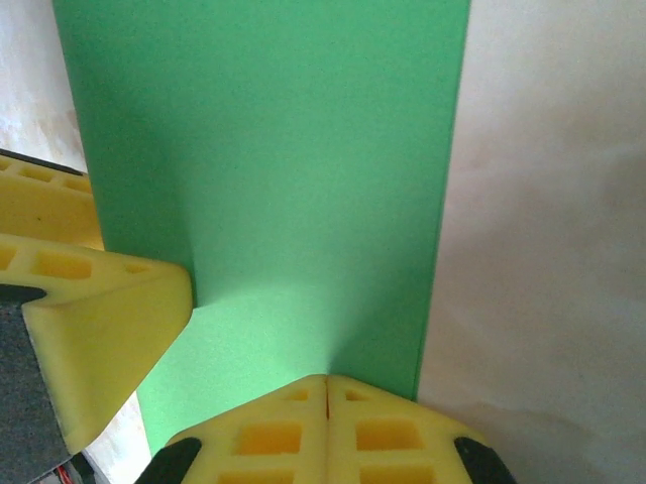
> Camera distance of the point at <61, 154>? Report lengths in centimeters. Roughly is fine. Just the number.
17
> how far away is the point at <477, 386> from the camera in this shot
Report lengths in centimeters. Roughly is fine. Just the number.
7
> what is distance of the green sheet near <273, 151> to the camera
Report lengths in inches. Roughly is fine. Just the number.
3
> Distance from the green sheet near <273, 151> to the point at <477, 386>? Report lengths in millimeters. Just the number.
57
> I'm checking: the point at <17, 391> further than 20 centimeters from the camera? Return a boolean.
false
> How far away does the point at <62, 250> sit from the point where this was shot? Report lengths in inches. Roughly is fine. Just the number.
3
